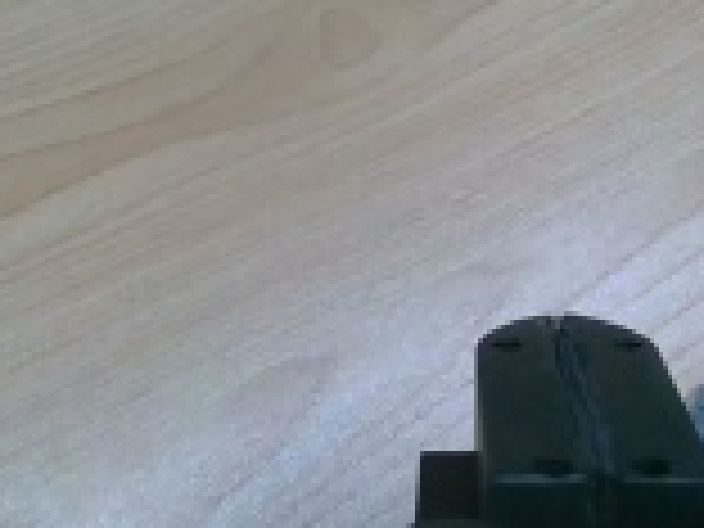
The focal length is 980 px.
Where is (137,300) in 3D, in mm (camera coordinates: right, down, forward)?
(-34, 6, 161)

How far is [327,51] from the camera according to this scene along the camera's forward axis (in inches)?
7.44

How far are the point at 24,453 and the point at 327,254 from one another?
56mm

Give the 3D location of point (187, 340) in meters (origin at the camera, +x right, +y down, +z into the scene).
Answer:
(-0.025, 0.012, 0.157)

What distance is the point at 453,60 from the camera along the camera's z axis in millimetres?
188

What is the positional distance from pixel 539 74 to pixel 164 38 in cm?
7.0

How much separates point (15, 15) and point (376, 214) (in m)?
0.080

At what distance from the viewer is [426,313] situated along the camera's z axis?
6.27 inches

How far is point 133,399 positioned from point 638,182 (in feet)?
0.309

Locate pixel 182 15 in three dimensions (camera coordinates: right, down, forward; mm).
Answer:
(-31, -46, 193)

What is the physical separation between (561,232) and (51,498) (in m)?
0.092

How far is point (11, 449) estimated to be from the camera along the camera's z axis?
14.8 centimetres

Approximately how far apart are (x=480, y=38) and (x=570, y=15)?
0.78 inches

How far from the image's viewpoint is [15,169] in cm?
17.4

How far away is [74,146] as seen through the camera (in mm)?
177

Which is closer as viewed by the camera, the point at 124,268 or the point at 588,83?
the point at 124,268

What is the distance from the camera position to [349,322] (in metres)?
0.158

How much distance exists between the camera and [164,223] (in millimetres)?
169

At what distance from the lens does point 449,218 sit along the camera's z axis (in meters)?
0.169
